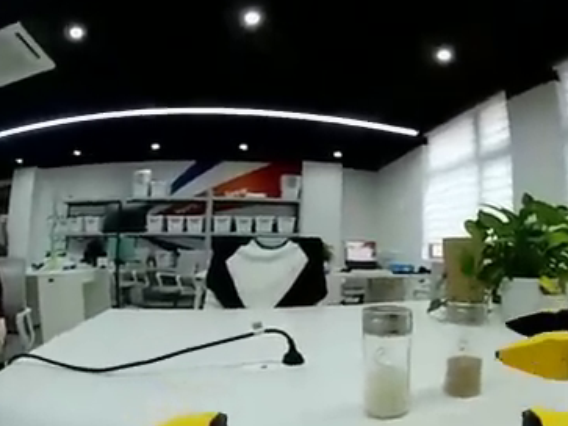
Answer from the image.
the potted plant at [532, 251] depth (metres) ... 0.66
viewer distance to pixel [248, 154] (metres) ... 5.46
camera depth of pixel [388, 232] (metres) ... 5.05
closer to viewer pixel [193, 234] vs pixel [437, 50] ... pixel [437, 50]
